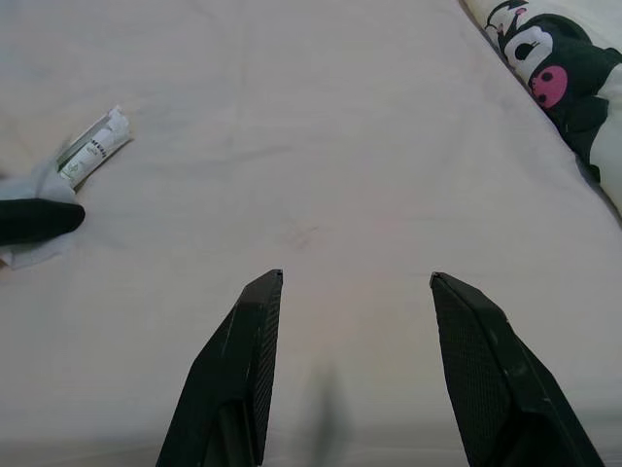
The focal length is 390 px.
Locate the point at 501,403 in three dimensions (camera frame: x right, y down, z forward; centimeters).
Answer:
(3.3, 3.0, 6.8)

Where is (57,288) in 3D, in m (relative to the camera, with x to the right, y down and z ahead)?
(-0.149, 0.035, 0.232)

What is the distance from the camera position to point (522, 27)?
1.373 feet

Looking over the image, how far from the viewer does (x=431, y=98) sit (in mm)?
384

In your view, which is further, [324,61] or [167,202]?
[324,61]

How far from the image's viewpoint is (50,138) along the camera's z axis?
11.81 inches

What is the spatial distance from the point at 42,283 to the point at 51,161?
92 mm

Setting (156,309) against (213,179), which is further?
(213,179)

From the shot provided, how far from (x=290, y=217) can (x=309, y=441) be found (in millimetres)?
142

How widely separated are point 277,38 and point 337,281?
0.308 m

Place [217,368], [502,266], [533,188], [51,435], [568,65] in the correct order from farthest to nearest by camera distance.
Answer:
[568,65] → [533,188] → [502,266] → [51,435] → [217,368]

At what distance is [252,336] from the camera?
76 mm

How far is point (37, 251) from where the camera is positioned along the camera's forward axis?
24.3 cm

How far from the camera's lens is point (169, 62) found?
38.4 cm

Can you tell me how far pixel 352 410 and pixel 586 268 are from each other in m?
0.194

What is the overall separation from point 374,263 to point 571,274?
13.7 cm

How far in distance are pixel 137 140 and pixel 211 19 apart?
217 millimetres

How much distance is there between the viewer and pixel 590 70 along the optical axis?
0.350 m

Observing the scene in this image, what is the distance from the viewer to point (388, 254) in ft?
0.883

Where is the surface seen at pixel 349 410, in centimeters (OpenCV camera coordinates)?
(2.1, 9.7, 21.1)

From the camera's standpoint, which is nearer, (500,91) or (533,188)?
(533,188)

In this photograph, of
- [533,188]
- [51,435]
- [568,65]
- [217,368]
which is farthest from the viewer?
[568,65]

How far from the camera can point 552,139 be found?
1.168ft
